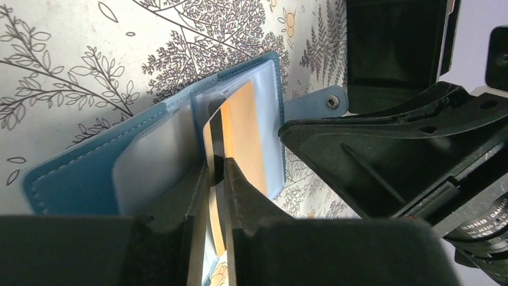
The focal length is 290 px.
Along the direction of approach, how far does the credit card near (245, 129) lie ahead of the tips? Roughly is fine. 2cm
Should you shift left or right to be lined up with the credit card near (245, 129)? right
